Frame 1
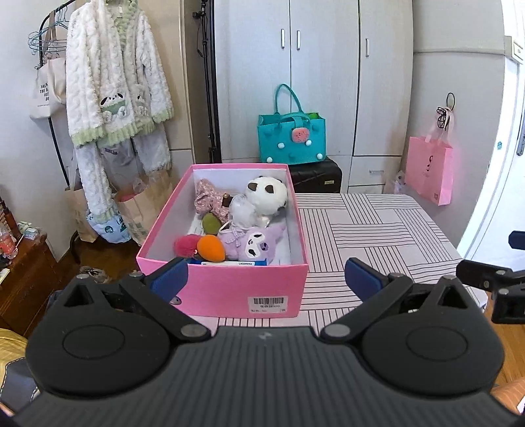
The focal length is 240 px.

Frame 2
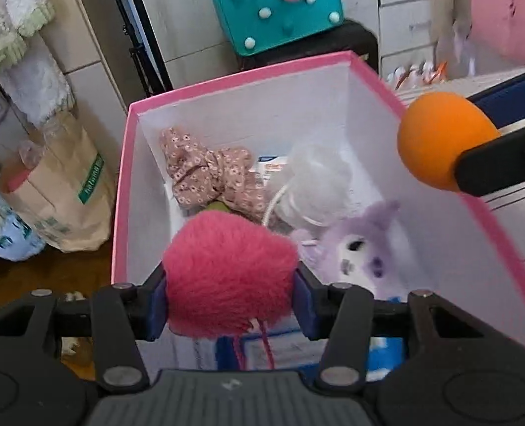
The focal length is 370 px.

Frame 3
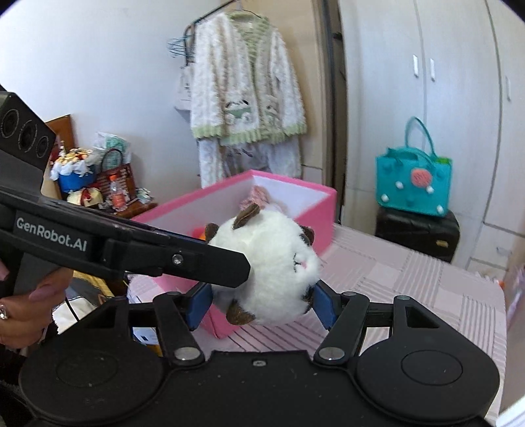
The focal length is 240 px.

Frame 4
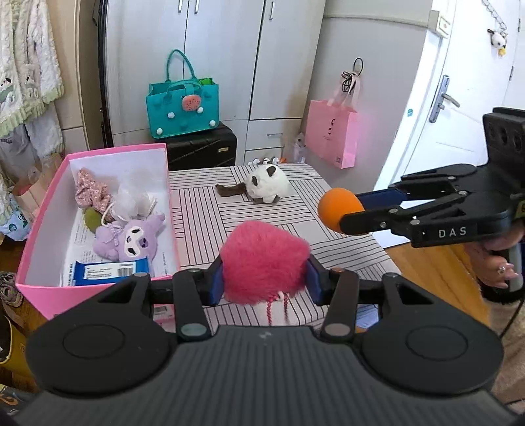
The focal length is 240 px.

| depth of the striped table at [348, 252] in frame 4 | 42.9 centimetres |
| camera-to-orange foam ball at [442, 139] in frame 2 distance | 12.3 centimetres |
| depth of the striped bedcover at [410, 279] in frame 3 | 35.2 centimetres |
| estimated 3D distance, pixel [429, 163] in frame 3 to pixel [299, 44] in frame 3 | 88.7 centimetres |
